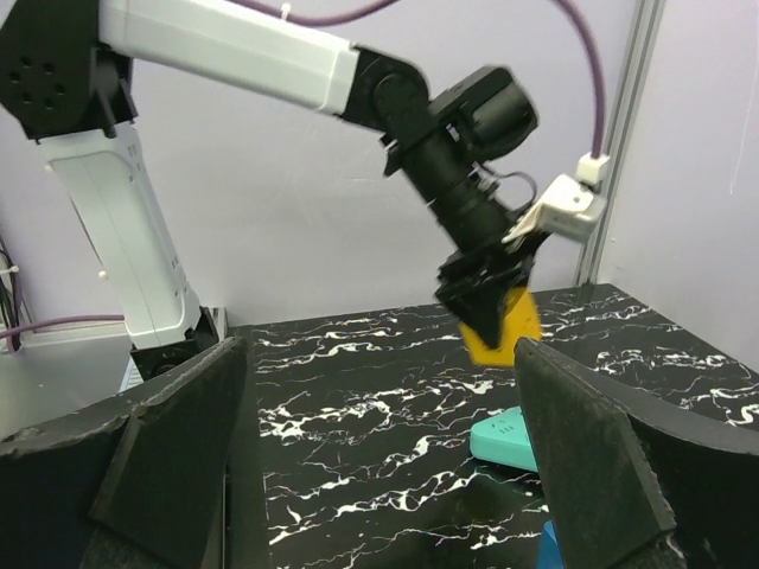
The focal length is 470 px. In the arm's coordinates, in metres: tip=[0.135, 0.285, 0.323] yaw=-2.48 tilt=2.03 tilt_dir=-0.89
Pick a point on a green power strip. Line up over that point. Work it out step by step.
Green power strip: pixel (499, 439)
Where the gripper would land: below the image
Error right in the image: about 0.132 m
Error up in the image: about 0.259 m
Image right, in the arm's axes = (cos(yaw), sin(yaw)) = (cos(-2.48), sin(-2.48)) = (-0.789, -0.614)
Image up, in the arm's axes = (-sin(yaw), cos(yaw)) = (0.614, -0.789)
Move = error right * image right + error up * image up = 0.132 * (-0.789, -0.614) + 0.259 * (0.614, -0.789) = (0.055, -0.285) m
New position = tip + move = (0.135, 0.285) + (0.055, -0.285) = (0.190, 0.000) m
Length of the move = sqrt(0.055^2 + (-0.285)^2) = 0.290 m
Lined up before moving (within 0.02 m)? 0.290 >= 0.02, so no
